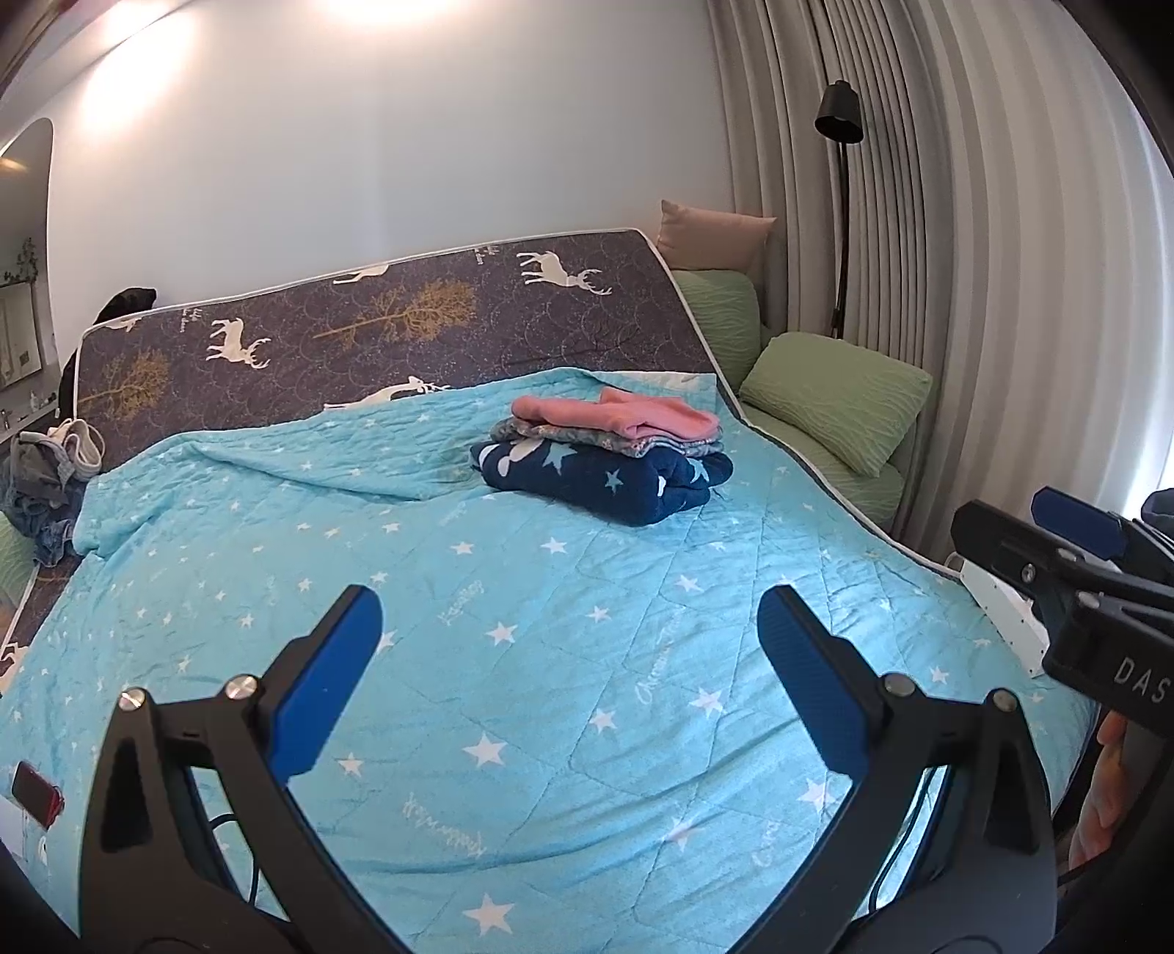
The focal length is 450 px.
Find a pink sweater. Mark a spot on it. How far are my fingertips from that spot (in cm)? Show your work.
Where the fingertips would meet: at (565, 581), depth ~ 13.1 cm
Pink sweater: at (621, 412), depth ~ 54.5 cm
Ahead = object depth - fingertip depth = 54.5 - 13.1 = 41.4 cm
Right of the fingertips ~ 6.8 cm
Down from the fingertips ~ -9.8 cm
Straight-line distance = sqrt(ahead**2 + right**2 + down**2) = sqrt(41.4**2 + 6.8**2 + (-9.8)**2) = 43.1 cm
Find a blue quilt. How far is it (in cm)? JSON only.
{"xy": [569, 753], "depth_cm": 27.4}
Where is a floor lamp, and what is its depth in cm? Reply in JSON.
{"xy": [837, 120], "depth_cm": 68.6}
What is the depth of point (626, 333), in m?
1.14
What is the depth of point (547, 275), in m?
1.20
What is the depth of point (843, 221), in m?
0.98
